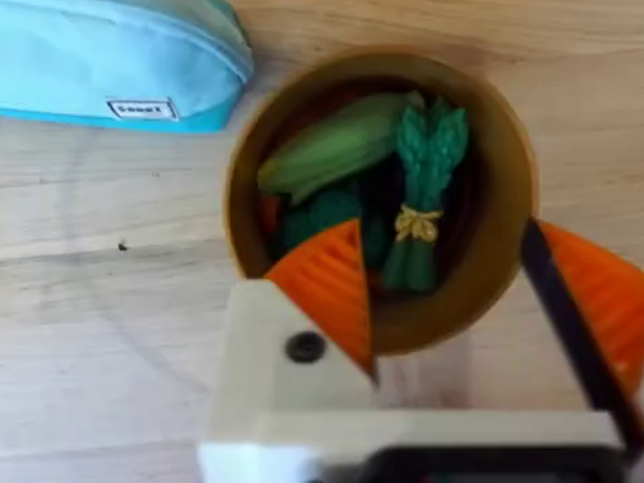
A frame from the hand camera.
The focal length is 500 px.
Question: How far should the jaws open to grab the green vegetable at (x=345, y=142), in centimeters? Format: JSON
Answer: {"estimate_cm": 3.2}

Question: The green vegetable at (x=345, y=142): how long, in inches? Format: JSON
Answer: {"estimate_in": 3.3}

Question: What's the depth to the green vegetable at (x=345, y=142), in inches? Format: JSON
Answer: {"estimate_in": 9.7}

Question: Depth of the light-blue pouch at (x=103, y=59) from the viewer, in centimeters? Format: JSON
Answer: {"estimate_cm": 23.6}

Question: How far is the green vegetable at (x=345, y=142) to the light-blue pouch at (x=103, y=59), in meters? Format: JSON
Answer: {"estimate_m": 0.122}

